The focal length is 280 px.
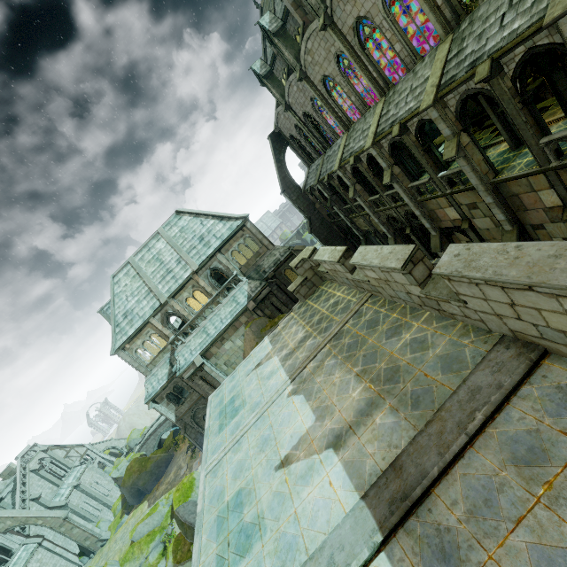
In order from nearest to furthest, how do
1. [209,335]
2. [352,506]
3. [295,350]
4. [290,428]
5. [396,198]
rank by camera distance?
[352,506] → [290,428] → [295,350] → [396,198] → [209,335]

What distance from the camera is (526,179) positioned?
14.0 meters

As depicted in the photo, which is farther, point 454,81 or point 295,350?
point 454,81

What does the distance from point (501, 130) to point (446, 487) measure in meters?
18.9

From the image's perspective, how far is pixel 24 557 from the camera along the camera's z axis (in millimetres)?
30172

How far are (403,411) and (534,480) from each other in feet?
7.19

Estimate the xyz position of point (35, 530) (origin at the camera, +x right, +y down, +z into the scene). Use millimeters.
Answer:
(-29615, 29509, 33906)

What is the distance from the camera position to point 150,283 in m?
28.9

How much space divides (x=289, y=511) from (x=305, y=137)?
3536 centimetres

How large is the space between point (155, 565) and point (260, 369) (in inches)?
1065

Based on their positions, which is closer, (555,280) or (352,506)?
(555,280)

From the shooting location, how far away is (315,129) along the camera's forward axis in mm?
30562

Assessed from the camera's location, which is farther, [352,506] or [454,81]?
[454,81]

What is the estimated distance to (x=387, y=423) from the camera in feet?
19.0

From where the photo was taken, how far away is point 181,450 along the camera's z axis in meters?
36.2

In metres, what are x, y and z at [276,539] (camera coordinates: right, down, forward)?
(-0.14, 5.19, 5.76)

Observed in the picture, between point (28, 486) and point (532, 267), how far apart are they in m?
55.7

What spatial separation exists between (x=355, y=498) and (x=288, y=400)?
4.12 meters

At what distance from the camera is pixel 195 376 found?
26516 mm

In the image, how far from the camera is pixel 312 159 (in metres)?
37.2

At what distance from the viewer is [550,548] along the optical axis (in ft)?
10.6

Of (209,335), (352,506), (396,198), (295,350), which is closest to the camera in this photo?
(352,506)

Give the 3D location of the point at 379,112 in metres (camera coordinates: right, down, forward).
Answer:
(6.75, -12.05, 19.92)
